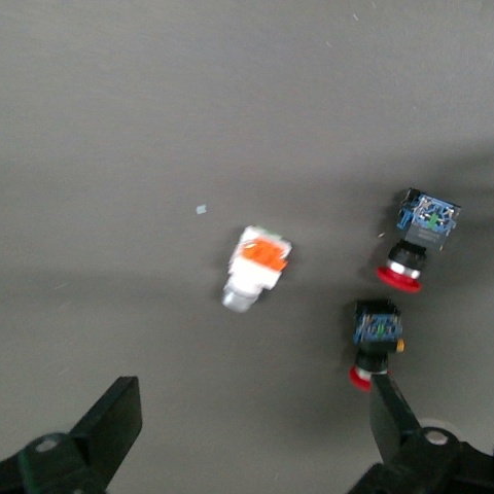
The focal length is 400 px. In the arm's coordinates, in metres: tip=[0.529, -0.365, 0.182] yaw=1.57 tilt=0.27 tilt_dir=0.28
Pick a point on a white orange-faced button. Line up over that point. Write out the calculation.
White orange-faced button: at (256, 266)
Spot straight below the gripper: (252, 266)
Gap right in the picture ≈ 0.003 m
Gap up in the picture ≈ 0.000 m
Picture right, in the arm's axes = (cos(yaw), sin(yaw)) = (cos(1.57), sin(1.57)) = (0.001, 1.000)
Picture up, in the arm's axes = (-sin(yaw), cos(yaw)) = (-1.000, 0.001)
Move = gap right × picture right + gap up × picture up = 0.003 × (0.001, 1.000) + 0.000 × (-1.000, 0.001) = (0.000, 0.003) m
Goal = tip + move = (0.529, -0.365) + (0.000, 0.003) = (0.529, -0.362) m
Length of the move = √(0.000² + 0.003²) = 0.003 m
Already lined up (within 0.02 m)? 0.003 < 0.02, so yes
